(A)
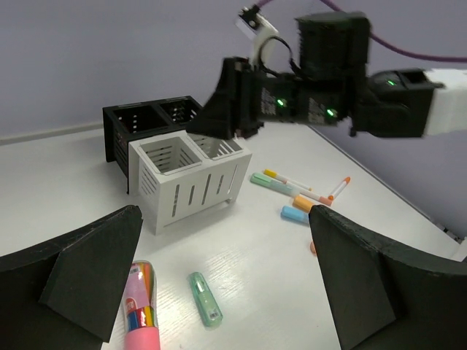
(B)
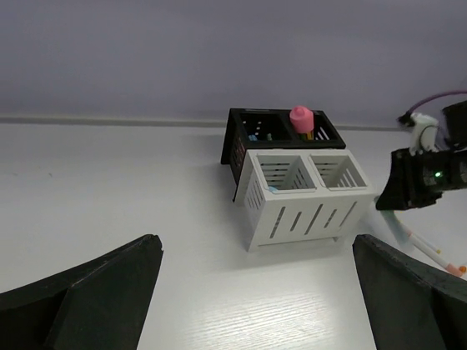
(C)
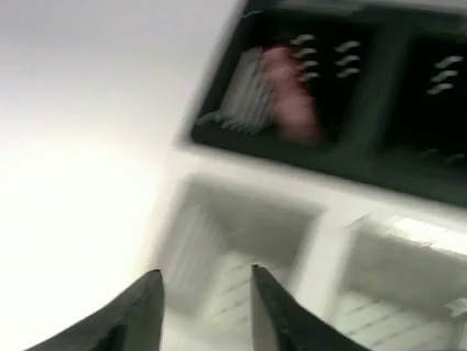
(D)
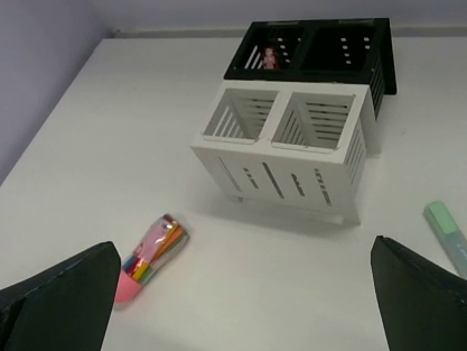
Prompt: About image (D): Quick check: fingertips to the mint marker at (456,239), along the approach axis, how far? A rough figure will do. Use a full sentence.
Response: Along the gripper's pointing direction, the mint marker at (456,239) lies ahead of the fingertips by 187 millimeters.

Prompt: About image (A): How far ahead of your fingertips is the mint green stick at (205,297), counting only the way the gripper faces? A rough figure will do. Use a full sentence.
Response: Measured along the approach axis, the fingertips are short of the mint green stick at (205,297) by 50 millimeters.

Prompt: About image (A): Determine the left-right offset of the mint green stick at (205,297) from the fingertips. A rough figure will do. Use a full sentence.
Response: The off-center distance of the mint green stick at (205,297) from the gripper centerline is 40 millimeters left.

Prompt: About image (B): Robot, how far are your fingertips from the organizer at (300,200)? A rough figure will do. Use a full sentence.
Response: From the fingertips, the distance to the organizer at (300,200) comes to 319 millimeters.

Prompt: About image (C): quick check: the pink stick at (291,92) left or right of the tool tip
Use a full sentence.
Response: Relative to the gripper, the pink stick at (291,92) is on the right.

